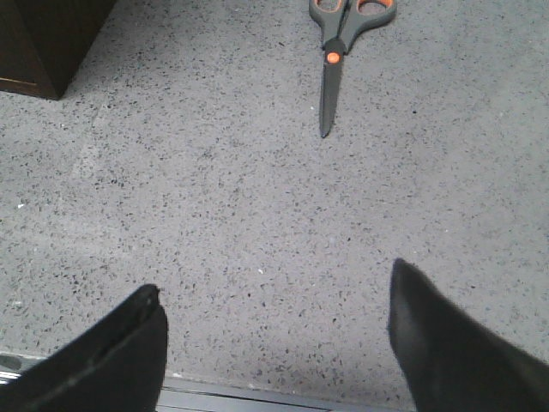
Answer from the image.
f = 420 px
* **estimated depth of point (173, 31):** 0.357 metres
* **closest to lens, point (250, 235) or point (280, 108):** point (250, 235)
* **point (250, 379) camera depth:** 0.225 metres
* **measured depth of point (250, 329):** 0.238 metres
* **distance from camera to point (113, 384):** 0.083 metres
